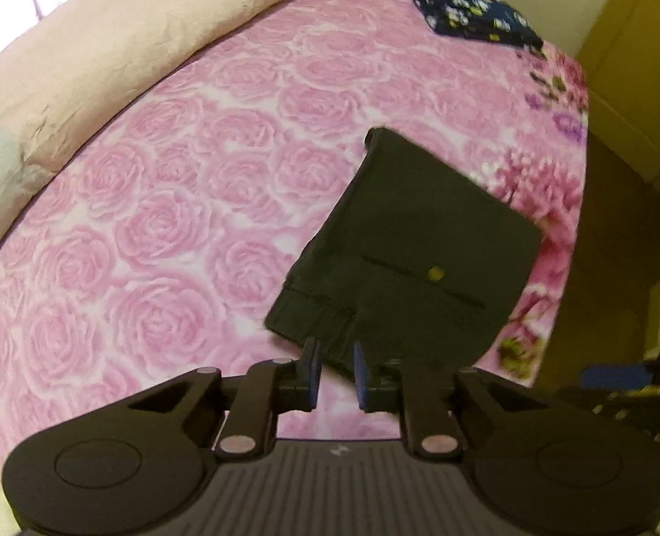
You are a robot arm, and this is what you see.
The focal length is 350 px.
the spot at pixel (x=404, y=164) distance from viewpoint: 0.395 meters.
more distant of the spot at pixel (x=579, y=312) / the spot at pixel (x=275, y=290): The spot at pixel (x=579, y=312).
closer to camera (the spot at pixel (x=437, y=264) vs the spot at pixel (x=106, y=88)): The spot at pixel (x=437, y=264).
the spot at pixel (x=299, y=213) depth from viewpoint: 0.411 meters.
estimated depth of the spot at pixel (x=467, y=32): 0.623 meters.
